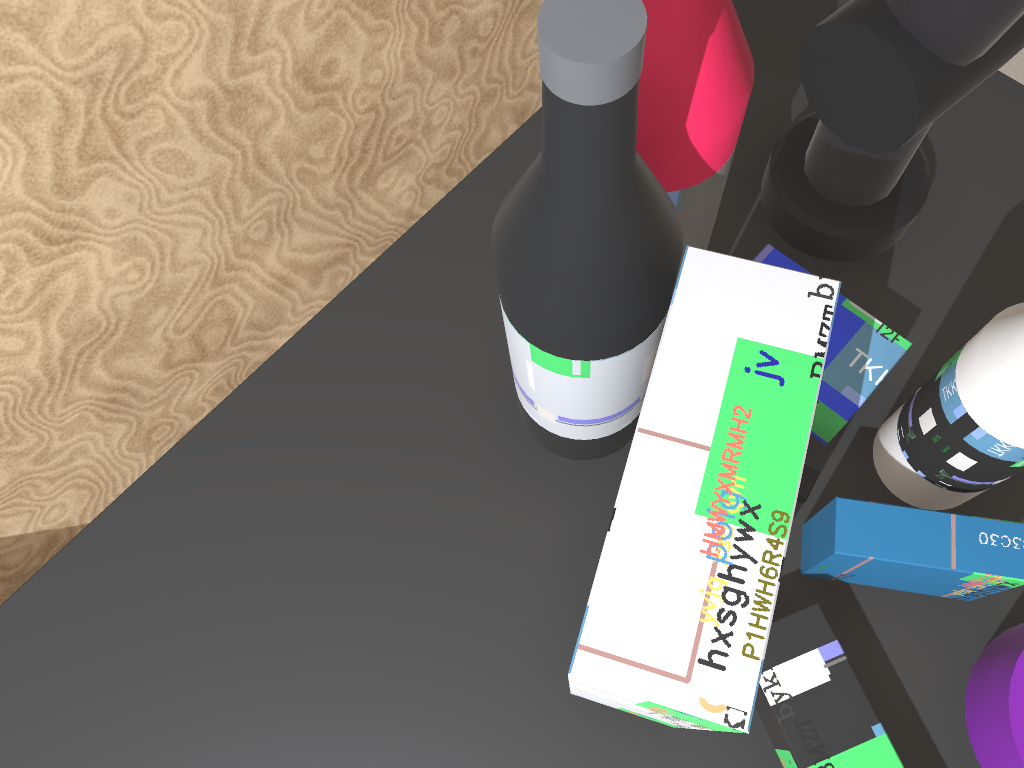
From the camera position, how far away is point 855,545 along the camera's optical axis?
16.09 inches

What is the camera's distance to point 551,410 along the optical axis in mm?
434

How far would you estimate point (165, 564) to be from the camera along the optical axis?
0.498 m

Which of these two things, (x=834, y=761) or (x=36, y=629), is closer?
(x=834, y=761)

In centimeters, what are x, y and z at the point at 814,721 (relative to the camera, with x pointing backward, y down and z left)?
(-40.9, 15.9, -14.3)

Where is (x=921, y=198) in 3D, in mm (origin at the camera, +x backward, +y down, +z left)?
(-511, -109, -241)

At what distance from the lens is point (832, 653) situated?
1.376ft

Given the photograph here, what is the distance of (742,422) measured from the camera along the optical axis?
0.287m

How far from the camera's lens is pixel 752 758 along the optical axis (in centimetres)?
44.1

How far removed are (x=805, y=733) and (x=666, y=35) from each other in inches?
12.46

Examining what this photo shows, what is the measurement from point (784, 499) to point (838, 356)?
8.56 inches

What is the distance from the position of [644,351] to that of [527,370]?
0.189 feet

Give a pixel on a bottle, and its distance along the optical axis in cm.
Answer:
(586, 238), 30.2 cm

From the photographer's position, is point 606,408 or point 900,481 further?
point 900,481

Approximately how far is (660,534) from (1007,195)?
0.414m

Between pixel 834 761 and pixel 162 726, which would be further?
pixel 162 726

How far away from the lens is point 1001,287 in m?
0.524

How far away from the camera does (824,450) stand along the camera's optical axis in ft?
1.626
